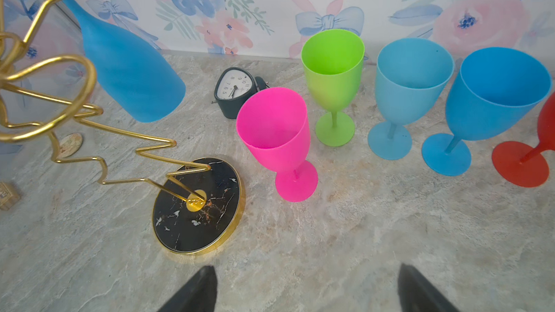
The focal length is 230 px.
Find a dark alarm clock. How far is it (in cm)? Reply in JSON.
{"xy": [236, 86], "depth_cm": 45.7}
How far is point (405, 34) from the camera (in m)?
0.46
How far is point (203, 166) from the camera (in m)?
0.29
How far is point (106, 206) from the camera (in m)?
0.43
